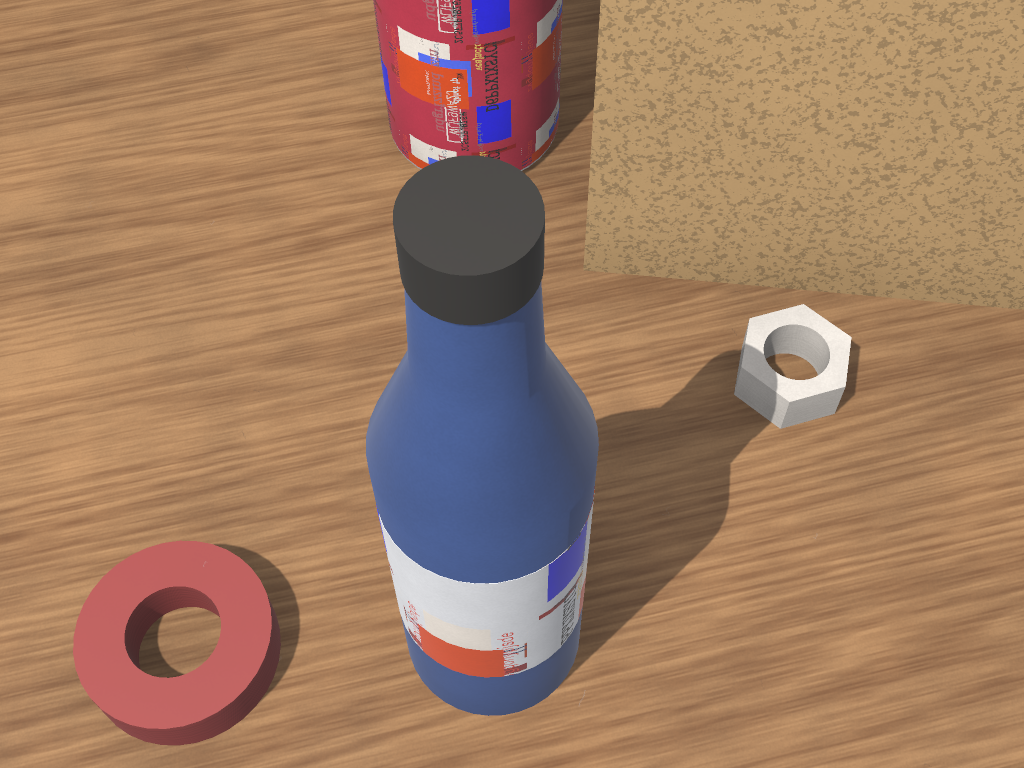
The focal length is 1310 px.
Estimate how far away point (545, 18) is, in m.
0.495
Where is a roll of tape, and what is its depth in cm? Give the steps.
Position in the image: (154, 596)
Opposite edges: (83, 687), (269, 601)
Apparent size = sqrt((269 - 83)**2 + (687 - 601)**2) = 205 px
True size ~ 6.5 cm
Depth = focal length * true size / apparent size = 1310 * 6.5 / 205 = 41.5 cm
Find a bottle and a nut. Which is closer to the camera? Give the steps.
Bottle: at (482, 446), depth ~ 30.1 cm
Nut: at (801, 342), depth ~ 50.5 cm
Compare the depths: 30.1 < 50.5
Closer to the camera: bottle
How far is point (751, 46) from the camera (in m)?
0.421
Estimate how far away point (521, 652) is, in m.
0.392
